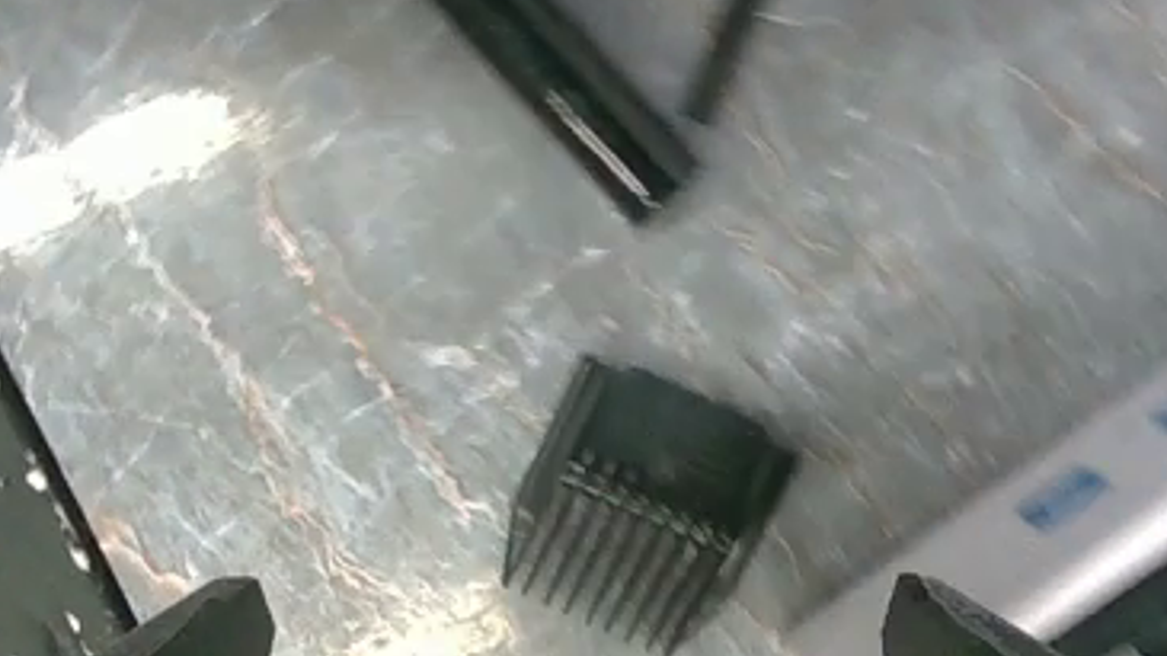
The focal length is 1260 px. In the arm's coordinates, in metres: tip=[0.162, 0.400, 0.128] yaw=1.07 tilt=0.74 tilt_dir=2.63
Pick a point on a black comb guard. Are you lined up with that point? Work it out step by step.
Black comb guard: at (650, 491)
Spot straight below the gripper: (575, 478)
Error right in the image ≈ 0.015 m
Error up in the image ≈ -0.002 m
Image right, in the arm's axes = (cos(yaw), sin(yaw)) = (cos(1.07), sin(1.07)) = (0.480, 0.877)
Image up, in the arm's axes = (-sin(yaw), cos(yaw)) = (-0.877, 0.480)
Move = error right × image right + error up × image up = 0.015 × (0.480, 0.877) + (-0.002) × (-0.877, 0.480) = (0.009, 0.012) m
Goal = tip + move = (0.162, 0.400) + (0.009, 0.012) = (0.171, 0.412) m
Distance to move = √(0.009² + 0.012²) = 0.015 m
Lined up (within 0.02 m)? 0.015 < 0.02, so yes
